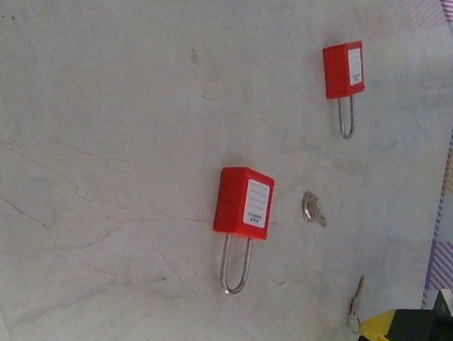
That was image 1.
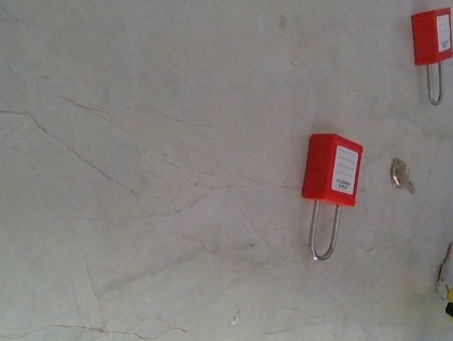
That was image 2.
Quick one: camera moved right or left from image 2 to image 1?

right

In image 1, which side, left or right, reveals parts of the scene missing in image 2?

right

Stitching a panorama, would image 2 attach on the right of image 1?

no

